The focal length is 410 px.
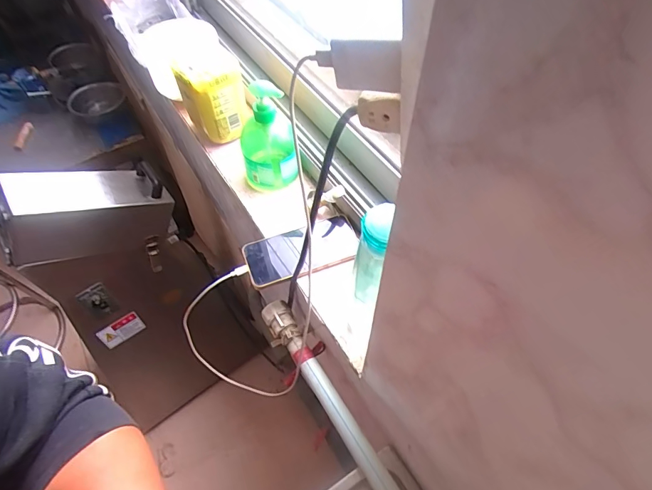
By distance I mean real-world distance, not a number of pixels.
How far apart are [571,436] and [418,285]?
9.3 centimetres

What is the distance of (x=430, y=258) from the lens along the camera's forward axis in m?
0.197

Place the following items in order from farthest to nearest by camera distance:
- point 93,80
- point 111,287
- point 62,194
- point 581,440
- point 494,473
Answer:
1. point 93,80
2. point 111,287
3. point 62,194
4. point 494,473
5. point 581,440

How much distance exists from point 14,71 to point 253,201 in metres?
1.194

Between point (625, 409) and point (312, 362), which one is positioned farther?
point (312, 362)

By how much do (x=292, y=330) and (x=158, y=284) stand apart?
23.72 inches

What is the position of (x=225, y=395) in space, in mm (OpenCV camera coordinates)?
(-328, 491, 1324)

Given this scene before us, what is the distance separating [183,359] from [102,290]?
374 millimetres

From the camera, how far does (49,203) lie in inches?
29.78

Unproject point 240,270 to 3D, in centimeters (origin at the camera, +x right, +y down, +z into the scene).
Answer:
(-11.5, 3.5, 54.3)

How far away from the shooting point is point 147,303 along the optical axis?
40.84 inches

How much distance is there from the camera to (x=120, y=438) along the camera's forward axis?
30.3 cm

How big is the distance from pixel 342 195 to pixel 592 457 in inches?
17.57

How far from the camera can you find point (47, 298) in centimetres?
86.7

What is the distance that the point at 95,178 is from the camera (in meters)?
0.830

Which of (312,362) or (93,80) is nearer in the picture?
(312,362)

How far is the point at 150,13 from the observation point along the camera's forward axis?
82.6 cm

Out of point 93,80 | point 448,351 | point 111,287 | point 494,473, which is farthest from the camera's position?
point 93,80

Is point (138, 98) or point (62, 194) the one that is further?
point (138, 98)

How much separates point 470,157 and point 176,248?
3.428 feet

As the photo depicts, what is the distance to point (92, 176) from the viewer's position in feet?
2.722

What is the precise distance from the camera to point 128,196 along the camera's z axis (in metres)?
0.839

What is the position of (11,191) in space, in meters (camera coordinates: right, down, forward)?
(-0.592, -0.101, 0.763)
